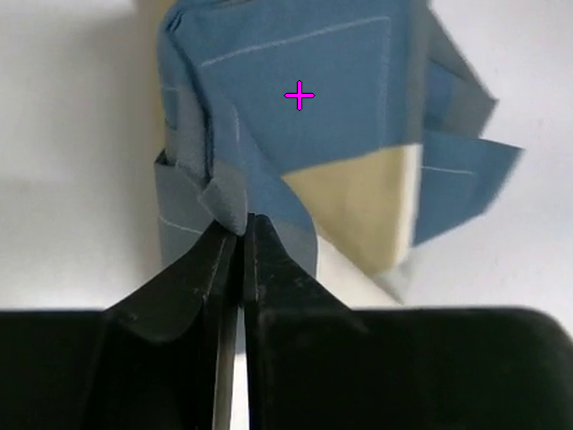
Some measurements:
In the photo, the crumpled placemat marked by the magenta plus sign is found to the right of the gripper.
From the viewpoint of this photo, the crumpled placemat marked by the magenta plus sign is 20.0 cm away.
